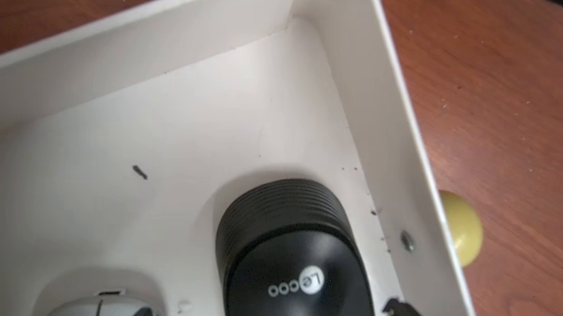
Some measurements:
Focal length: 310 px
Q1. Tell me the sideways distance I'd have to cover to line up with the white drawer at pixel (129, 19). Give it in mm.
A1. Approximately 41 millimeters to the left.

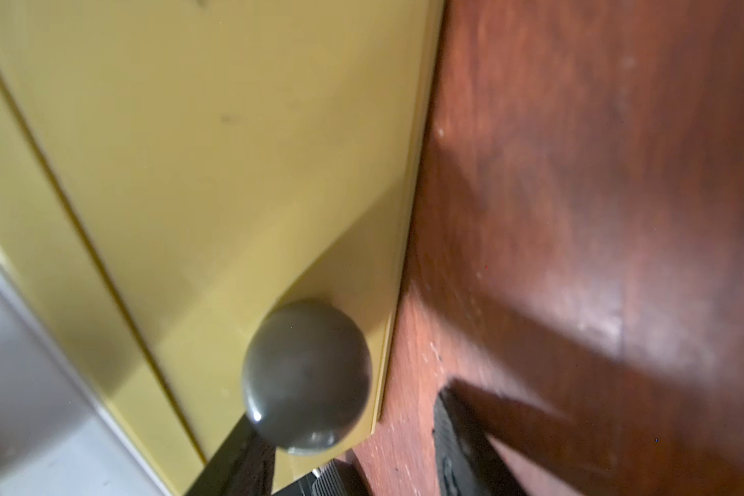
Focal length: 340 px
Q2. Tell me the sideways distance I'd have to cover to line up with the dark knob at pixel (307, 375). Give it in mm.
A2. Approximately 11 millimeters to the left.

